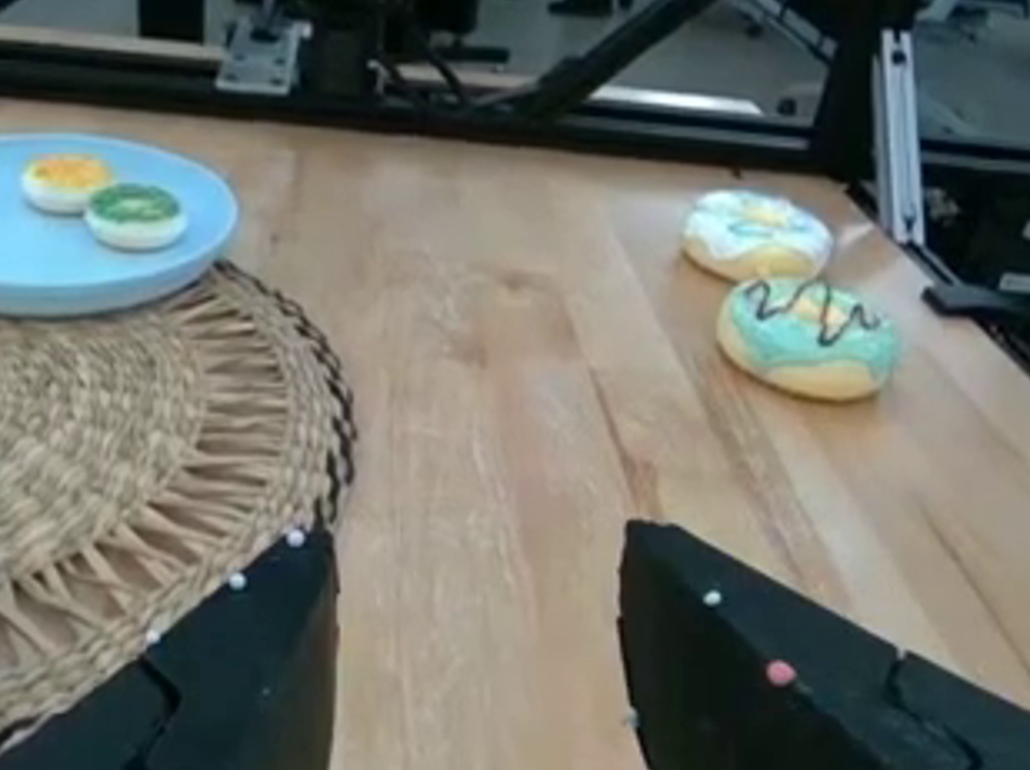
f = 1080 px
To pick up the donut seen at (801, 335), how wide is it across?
7.7 centimeters.
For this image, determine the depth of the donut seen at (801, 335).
48.8 centimeters.
